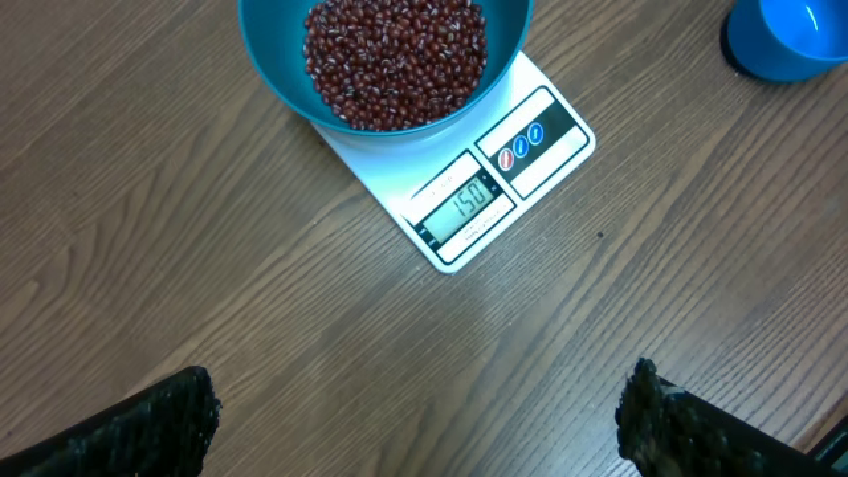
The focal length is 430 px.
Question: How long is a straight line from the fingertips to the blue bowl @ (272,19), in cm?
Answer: It's 26.3 cm.

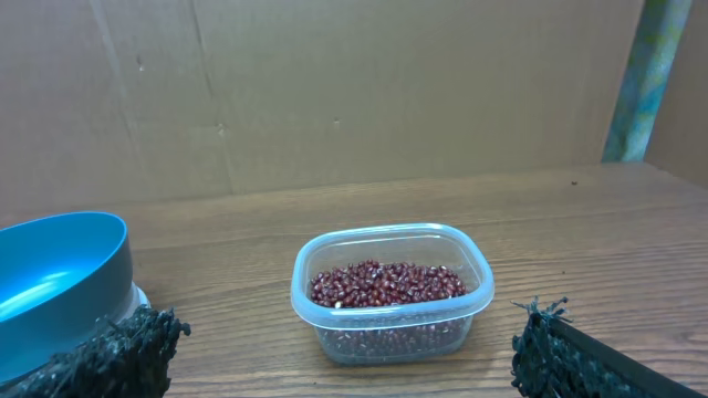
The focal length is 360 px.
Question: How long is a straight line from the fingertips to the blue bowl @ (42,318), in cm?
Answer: It's 26.0 cm.

